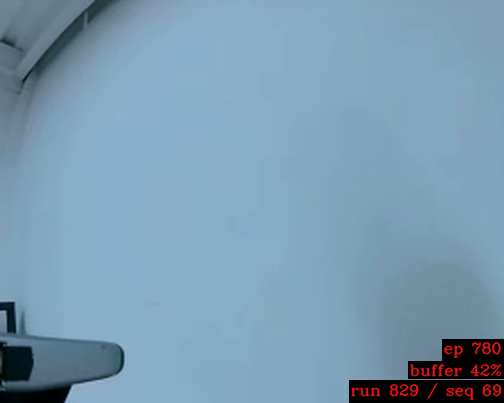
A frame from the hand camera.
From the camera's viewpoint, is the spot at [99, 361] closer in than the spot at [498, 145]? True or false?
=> true
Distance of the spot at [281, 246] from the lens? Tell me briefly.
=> Somewhere near 55.6 centimetres.
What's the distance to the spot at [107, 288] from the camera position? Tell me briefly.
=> Close to 81.5 centimetres.
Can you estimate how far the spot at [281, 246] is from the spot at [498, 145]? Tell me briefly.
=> I'd say 47.9 centimetres.
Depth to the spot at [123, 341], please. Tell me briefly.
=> The depth is 72.3 centimetres.
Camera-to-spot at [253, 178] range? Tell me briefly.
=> The depth is 64.0 centimetres.
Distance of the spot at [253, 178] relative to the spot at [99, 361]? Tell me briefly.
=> I get 52.2 centimetres.
